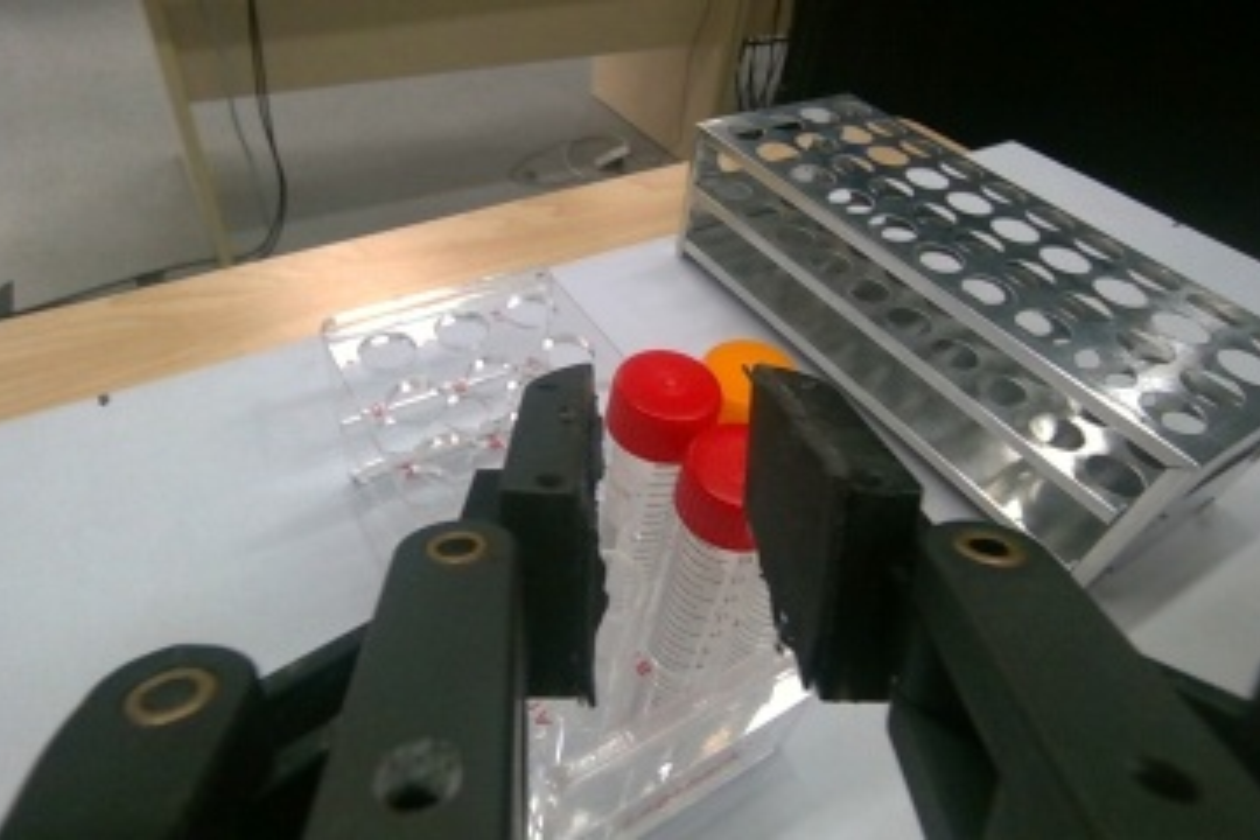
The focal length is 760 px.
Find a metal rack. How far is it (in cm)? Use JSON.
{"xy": [1086, 386], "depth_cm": 23.7}
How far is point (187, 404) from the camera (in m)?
0.30
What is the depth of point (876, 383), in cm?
31.5
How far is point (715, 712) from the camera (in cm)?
16.2
